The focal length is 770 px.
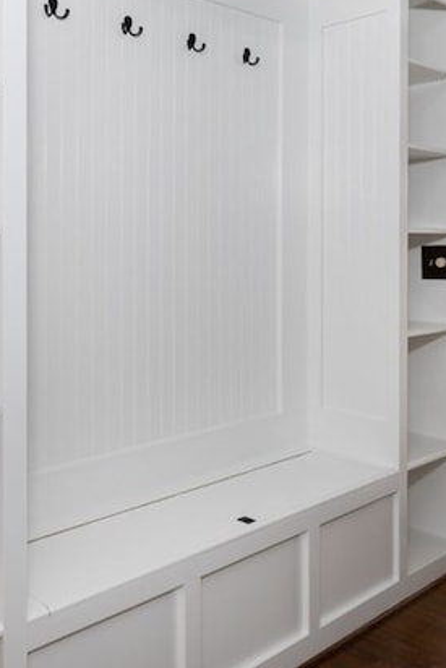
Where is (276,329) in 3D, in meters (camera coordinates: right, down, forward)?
(0.20, -0.02, 2.95)

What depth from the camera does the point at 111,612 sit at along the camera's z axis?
1.91 m

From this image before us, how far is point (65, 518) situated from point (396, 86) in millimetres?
1868

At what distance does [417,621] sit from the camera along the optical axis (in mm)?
2835

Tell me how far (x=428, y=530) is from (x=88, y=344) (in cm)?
185

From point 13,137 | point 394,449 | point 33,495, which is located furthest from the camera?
point 394,449

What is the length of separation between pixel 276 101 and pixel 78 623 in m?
1.94

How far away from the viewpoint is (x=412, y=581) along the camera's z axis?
299 centimetres

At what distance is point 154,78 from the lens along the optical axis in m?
2.43

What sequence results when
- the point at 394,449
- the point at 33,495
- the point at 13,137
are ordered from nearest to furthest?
the point at 13,137, the point at 33,495, the point at 394,449

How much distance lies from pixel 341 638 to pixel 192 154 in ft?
5.53

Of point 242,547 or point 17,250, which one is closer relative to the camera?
point 17,250

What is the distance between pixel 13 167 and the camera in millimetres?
1663

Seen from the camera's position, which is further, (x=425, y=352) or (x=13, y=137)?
(x=425, y=352)

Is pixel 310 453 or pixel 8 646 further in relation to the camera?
pixel 310 453

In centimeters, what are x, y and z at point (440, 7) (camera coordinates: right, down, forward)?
(89, -134, 311)

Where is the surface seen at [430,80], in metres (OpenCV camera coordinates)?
(0.86, -1.05, 3.17)

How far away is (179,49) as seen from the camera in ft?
8.19

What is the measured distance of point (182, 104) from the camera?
2521 mm

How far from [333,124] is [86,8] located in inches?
44.0

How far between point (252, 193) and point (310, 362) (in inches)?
28.8

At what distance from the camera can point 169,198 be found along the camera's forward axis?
98.7 inches

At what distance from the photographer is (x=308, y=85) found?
3.00m
